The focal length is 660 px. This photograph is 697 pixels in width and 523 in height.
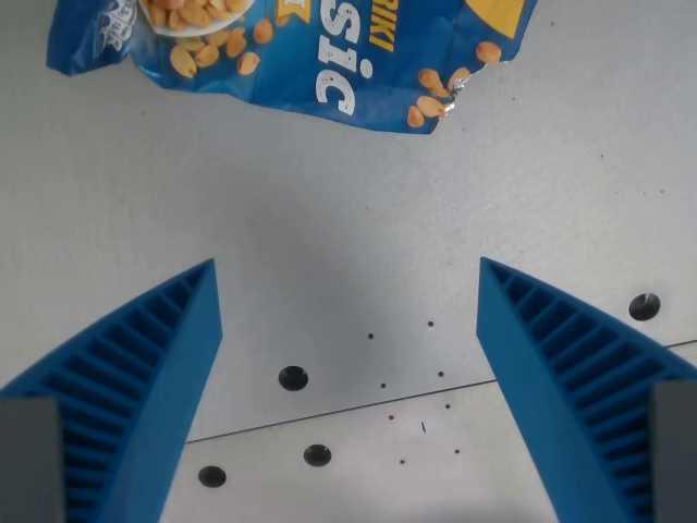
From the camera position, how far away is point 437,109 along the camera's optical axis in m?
0.304

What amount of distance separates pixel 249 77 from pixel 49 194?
0.412 ft

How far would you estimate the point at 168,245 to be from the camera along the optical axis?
1.183 ft

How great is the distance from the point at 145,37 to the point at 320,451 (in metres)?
0.264

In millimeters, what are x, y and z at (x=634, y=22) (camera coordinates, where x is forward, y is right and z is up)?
(316, 134, 117)

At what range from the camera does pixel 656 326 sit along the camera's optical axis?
386 mm

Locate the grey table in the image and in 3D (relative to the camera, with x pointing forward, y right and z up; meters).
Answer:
(349, 218), at (0.356, -0.002, 0.027)

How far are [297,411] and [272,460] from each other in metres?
0.042

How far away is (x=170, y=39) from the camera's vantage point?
1.019 feet

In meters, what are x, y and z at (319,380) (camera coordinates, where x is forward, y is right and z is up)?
(0.400, -0.020, -0.068)

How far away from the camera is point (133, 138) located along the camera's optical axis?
33.6 cm

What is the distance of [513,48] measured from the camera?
28.8 centimetres

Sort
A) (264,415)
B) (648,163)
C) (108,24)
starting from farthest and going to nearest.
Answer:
(264,415)
(648,163)
(108,24)

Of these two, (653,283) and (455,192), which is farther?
(653,283)

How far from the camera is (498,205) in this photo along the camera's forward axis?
0.354 meters

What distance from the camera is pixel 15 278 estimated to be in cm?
36.7

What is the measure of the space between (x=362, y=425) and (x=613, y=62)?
25.0 centimetres

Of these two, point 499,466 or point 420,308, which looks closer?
point 420,308

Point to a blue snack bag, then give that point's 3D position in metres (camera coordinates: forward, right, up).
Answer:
[294,49], at (0.309, -0.027, 0.102)
